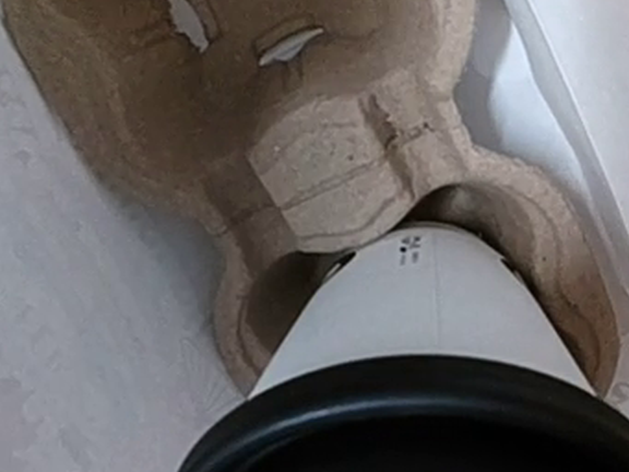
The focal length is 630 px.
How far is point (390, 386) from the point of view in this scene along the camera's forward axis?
7.3 centimetres

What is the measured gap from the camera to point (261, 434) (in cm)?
7.6

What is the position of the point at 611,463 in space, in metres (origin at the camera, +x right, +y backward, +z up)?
(0.037, -0.069, -0.029)

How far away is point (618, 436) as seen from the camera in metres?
0.069

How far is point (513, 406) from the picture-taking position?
6.9 cm

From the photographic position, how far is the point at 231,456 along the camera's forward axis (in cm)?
7.8

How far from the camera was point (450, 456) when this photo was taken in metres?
0.068

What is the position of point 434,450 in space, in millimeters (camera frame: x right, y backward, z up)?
(14, -69, -25)

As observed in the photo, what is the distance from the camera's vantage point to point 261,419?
77mm

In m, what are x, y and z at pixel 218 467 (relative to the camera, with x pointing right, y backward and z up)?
(-0.013, -0.078, -0.030)

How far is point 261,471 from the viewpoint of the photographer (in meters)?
0.076

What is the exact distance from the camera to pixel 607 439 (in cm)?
6.9
